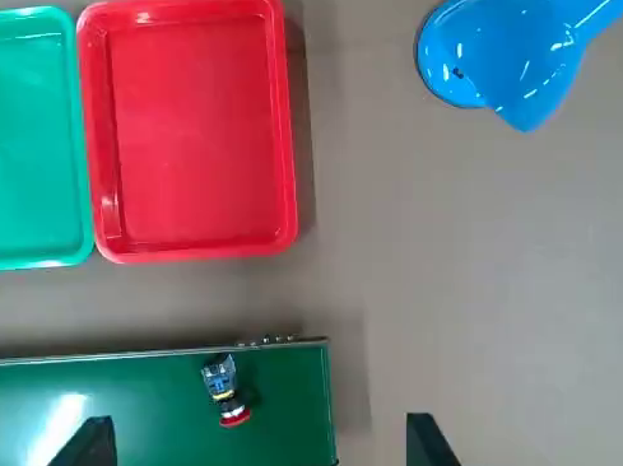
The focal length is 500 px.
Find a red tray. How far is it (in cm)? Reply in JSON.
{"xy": [186, 102], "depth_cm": 64.3}
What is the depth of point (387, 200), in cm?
63.6
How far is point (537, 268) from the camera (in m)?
0.629
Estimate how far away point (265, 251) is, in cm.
61.9
